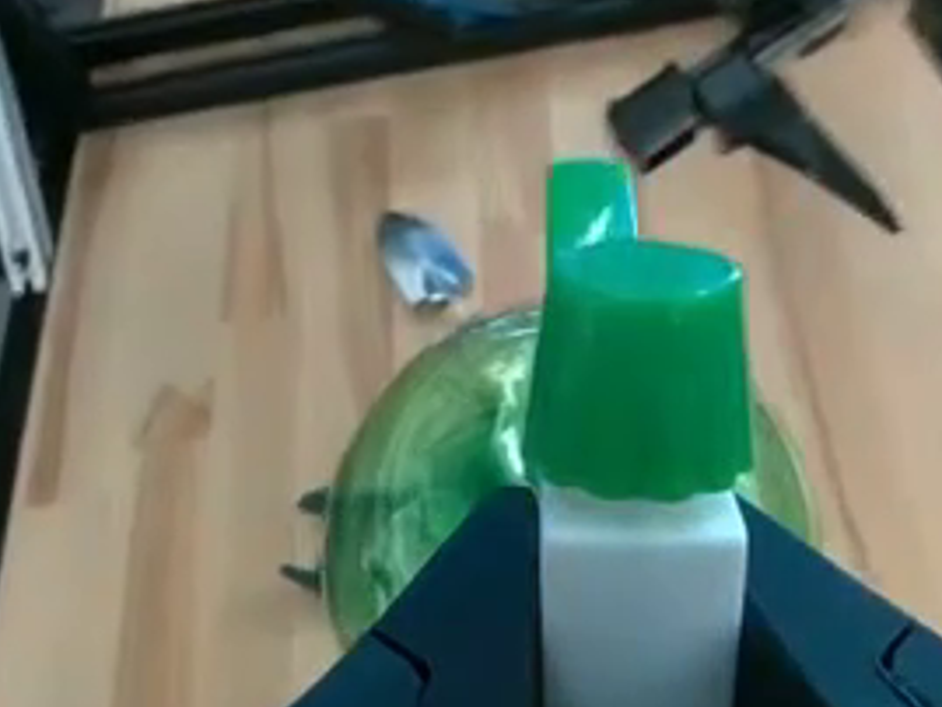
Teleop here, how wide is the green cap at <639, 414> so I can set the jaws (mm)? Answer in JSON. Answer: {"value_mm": 16}
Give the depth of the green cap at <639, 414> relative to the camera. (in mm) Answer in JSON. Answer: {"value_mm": 82}
